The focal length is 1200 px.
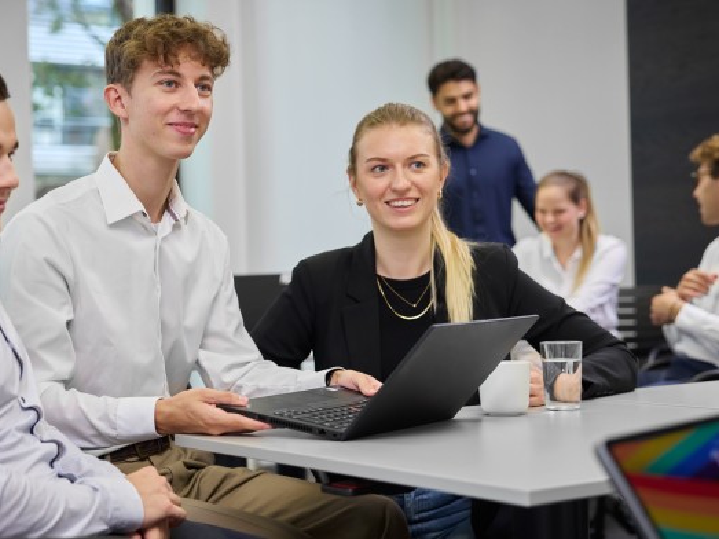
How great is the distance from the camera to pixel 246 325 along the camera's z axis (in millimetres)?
3443

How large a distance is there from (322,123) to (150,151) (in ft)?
14.8

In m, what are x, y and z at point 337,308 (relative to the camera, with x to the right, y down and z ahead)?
(-0.05, 0.09, 2.66)

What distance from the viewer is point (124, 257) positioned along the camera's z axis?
2.34 metres

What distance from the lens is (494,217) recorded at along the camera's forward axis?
559 cm

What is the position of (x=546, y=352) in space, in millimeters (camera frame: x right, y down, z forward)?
(343, 153, 2223)

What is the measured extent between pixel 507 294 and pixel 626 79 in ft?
14.2

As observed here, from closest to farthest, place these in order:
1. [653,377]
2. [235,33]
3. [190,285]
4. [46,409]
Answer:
[46,409], [190,285], [653,377], [235,33]

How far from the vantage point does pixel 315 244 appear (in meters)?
6.88

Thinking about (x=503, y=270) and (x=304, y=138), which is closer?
(x=503, y=270)

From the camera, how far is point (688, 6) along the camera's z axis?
5.61 metres

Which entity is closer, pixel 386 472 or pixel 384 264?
pixel 386 472

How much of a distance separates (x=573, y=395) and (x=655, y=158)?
381cm

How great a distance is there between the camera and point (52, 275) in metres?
2.22

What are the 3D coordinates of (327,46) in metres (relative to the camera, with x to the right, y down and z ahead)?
(-0.18, -1.29, 6.93)

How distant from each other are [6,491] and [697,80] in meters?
4.67

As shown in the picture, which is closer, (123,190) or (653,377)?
(123,190)

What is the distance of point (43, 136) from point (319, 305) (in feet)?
13.1

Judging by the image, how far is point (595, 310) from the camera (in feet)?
16.6

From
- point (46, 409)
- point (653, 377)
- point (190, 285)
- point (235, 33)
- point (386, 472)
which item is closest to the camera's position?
point (386, 472)

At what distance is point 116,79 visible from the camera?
248 centimetres

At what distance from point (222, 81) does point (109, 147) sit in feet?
2.35

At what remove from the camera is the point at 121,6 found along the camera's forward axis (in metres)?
6.62
